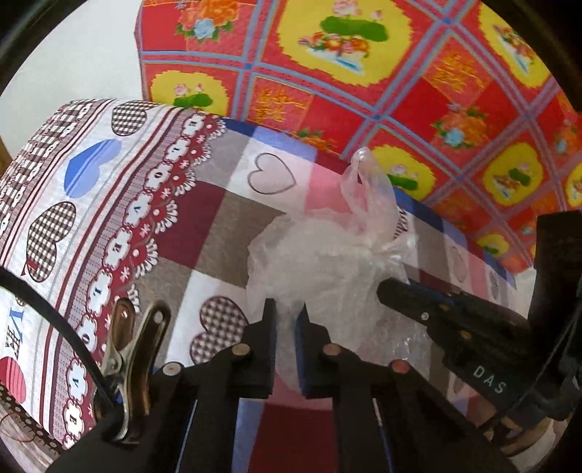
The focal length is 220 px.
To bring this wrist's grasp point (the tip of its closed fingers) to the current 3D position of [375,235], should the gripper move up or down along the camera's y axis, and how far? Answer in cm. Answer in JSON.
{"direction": "up", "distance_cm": 4.4}

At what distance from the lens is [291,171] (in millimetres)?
226

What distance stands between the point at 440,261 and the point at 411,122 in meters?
0.18

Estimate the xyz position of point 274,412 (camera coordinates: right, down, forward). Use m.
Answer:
(-0.005, 0.120, 0.132)

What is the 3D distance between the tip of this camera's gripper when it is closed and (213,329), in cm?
5.6

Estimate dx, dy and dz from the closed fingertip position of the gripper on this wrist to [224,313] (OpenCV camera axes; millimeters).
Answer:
(-41, 12, 24)

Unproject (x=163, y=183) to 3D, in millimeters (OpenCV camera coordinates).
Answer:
(-109, -60, 180)

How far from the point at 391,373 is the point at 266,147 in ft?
0.77

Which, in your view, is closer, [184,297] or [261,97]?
[184,297]

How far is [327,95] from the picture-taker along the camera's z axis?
192 millimetres

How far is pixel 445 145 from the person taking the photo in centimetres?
19.3

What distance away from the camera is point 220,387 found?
0.194 feet

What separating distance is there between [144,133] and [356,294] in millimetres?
266

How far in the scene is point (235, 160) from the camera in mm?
212

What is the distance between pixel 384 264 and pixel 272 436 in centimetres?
15.1

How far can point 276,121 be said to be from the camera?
0.24 meters

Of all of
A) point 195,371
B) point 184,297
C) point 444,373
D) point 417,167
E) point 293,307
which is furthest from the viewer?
point 417,167

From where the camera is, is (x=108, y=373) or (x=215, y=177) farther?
(x=215, y=177)

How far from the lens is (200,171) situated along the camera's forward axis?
0.643 ft

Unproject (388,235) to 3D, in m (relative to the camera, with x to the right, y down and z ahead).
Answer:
(0.077, -0.009, 0.148)

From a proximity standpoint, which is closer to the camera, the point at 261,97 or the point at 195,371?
the point at 195,371

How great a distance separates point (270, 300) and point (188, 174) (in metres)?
0.15

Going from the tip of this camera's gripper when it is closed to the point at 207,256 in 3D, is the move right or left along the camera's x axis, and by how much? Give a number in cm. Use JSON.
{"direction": "left", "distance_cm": 5.7}

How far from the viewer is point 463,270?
25.7 centimetres

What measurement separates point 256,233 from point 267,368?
128 mm

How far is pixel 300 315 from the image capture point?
0.336 feet

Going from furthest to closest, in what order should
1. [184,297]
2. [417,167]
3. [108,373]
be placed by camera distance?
[417,167] → [184,297] → [108,373]
